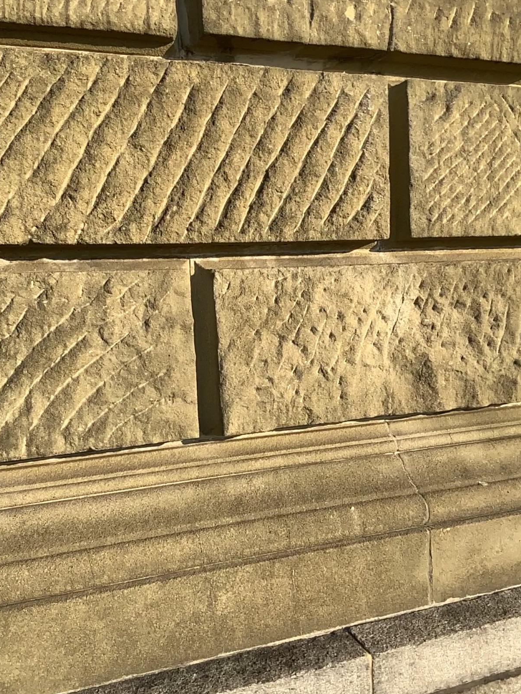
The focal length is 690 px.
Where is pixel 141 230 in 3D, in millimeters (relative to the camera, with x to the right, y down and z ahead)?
(-293, -287, 1705)

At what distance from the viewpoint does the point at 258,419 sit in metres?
1.86

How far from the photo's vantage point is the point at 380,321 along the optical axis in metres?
1.99

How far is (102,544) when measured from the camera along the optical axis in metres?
1.66

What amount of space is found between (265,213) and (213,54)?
0.42 meters

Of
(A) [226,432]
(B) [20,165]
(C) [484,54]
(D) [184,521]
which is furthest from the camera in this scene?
(C) [484,54]

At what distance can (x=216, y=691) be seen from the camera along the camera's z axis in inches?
62.4

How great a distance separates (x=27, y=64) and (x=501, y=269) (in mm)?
1433

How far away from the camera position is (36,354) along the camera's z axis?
163 centimetres

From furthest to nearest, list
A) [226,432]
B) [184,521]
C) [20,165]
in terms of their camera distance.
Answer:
[226,432] > [184,521] > [20,165]

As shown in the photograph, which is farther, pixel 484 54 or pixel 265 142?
pixel 484 54

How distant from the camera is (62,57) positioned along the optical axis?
160cm

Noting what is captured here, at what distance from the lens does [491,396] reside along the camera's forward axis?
216 centimetres

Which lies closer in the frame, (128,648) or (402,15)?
(128,648)

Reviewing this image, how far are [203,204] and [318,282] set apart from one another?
0.38 meters

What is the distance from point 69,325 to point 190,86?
0.67 m

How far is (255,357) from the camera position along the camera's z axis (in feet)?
6.04

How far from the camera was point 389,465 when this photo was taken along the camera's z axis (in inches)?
79.8

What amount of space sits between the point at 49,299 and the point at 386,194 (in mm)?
968

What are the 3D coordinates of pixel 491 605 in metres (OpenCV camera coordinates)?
(0.63, 0.71, 1.91)

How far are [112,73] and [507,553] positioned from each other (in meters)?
1.72

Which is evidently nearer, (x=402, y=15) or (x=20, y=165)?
(x=20, y=165)

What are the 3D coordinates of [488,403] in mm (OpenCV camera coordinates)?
(702, 175, 2153)
